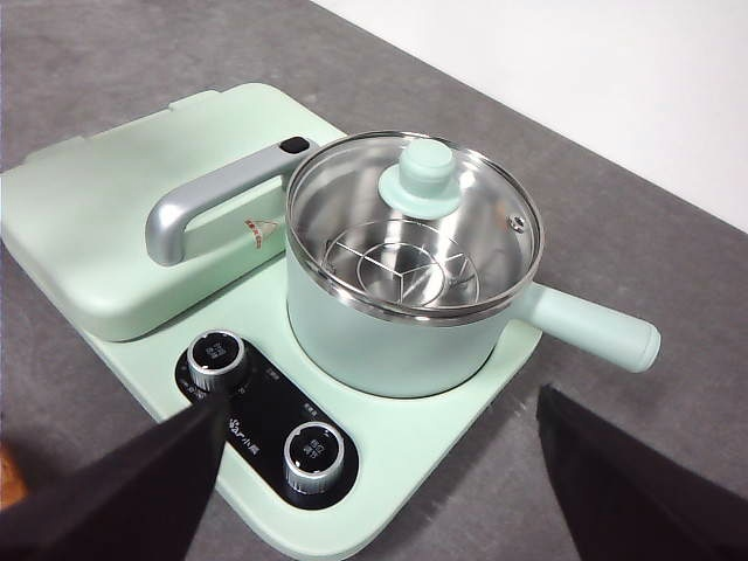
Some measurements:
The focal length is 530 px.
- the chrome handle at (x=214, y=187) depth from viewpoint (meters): 0.34
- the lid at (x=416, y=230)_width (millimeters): 149
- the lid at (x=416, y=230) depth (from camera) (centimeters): 36
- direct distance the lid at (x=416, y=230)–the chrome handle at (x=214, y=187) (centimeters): 14
